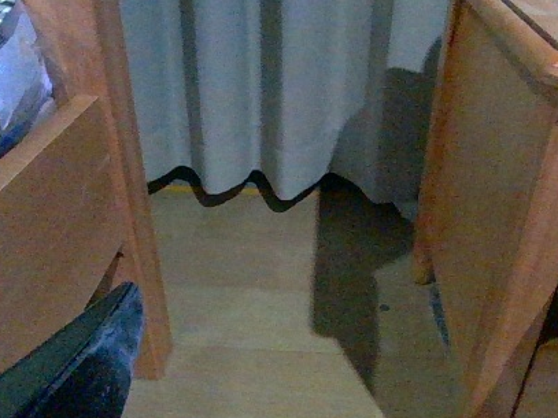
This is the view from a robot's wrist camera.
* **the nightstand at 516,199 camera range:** 38cm.
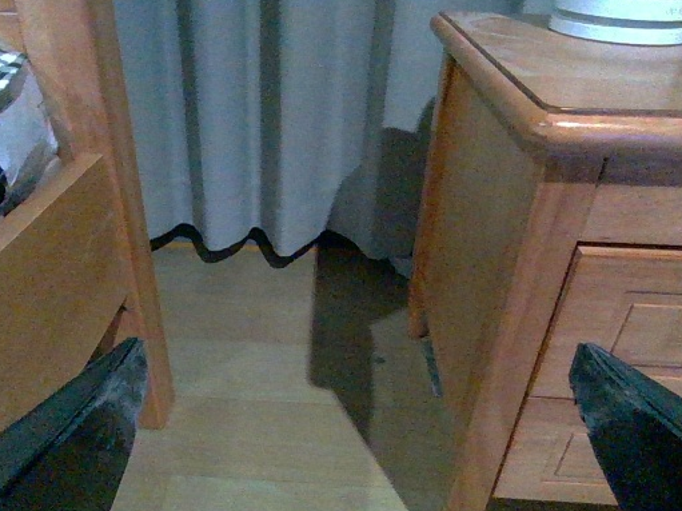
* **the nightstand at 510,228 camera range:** 40cm.
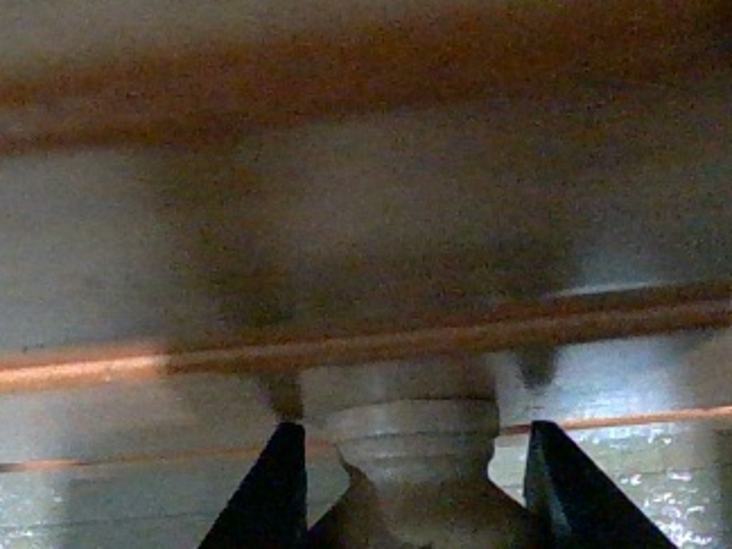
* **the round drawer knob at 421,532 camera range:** 8cm.
